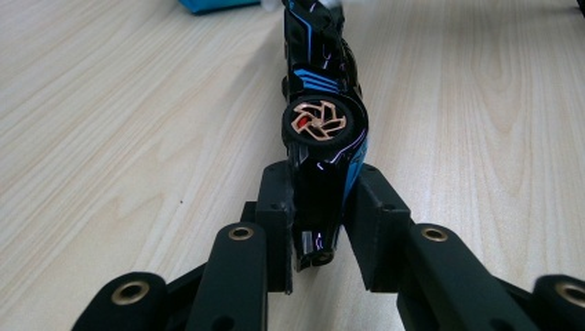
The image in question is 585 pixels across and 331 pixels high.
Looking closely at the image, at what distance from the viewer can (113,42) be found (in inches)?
9.55

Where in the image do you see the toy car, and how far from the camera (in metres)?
[320, 124], 0.075 metres

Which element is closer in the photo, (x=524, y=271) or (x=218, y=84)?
(x=524, y=271)

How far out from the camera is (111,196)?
0.15 m

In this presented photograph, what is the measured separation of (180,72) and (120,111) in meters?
0.05

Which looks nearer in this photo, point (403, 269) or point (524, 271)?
point (403, 269)

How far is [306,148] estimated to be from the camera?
7.2cm

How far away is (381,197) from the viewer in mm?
77

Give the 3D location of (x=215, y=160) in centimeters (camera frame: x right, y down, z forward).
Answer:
(-4.2, -0.3, 16.6)

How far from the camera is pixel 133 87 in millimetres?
207

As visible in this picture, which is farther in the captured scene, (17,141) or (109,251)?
(17,141)

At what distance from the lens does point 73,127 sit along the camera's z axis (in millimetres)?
186

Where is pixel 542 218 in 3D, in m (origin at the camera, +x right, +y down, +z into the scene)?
(0.116, 0.025, 0.138)

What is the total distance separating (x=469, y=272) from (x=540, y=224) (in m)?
0.11

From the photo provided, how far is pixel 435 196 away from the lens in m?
0.15

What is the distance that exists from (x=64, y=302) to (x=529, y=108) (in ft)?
0.86

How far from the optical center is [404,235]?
73mm

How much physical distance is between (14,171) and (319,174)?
7.33 inches
